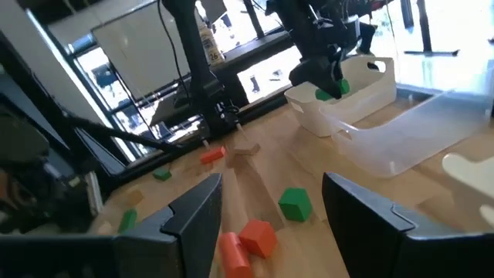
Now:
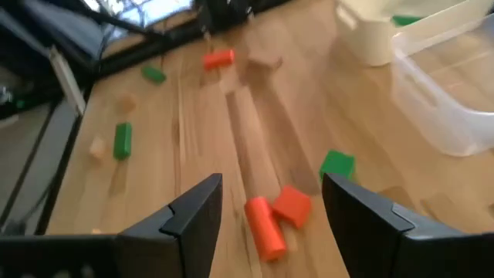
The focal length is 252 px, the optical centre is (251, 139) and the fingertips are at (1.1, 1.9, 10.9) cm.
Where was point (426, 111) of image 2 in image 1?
[350, 145]
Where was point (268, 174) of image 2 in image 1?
[242, 218]
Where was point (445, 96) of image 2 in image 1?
[351, 127]
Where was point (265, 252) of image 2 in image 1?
[230, 272]
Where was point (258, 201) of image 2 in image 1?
[229, 236]
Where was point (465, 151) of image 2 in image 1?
[391, 171]
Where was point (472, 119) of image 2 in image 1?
[370, 134]
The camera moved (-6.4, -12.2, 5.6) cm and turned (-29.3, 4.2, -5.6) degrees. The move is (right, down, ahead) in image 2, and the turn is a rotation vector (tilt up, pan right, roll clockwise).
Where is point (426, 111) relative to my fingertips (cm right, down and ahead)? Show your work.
Same point in image 1: (350, 145)
Lens distortion: small
Without the rotation = (350, 145) rotated by (29.3, -4.2, 5.6) degrees = (345, 18)
Shift in y = 18 - 111 = -93 px
Pixels from centre = 18 - 139 = -121 px
Depth = (focal length * move down - pixels from centre * move ahead) / shift = (252 * (-12.2) - (-121) * 5.6) / (-93) = (-3074.4 - (-677.6)) / (-93) = -2396.8 / (-93) = 25.8 cm
Right of the camera ~ 18.2 cm
Down from the camera ~ -2.9 cm
From the fingertips = (right, down, depth) - fingertips = (18.2, -2.9, 25.8) - (1.1, 1.9, 10.9) = (17.1, -4.8, 14.9) cm
Is that point where the fingertips would close? no
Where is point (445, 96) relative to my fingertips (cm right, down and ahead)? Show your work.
Same point in image 1: (351, 127)
Lens distortion: small
Without the rotation = (351, 127) rotated by (29.3, -4.2, 5.6) degrees = (352, -4)
Shift in y = -4 - 96 = -100 px
Pixels from centre = -4 - 139 = -143 px
Depth = (focal length * move down - pixels from centre * move ahead) / shift = (252 * (-12.2) - (-143) * 5.6) / (-100) = (-3074.4 - (-800.8)) / (-100) = -2273.6 / (-100) = 22.7 cm
Right of the camera ~ 17.8 cm
Down from the camera ~ -3.9 cm
From the fingertips = (right, down, depth) - fingertips = (17.8, -3.9, 22.7) - (1.1, 1.9, 10.9) = (16.7, -5.8, 11.8) cm
Is that point where the fingertips would close? no
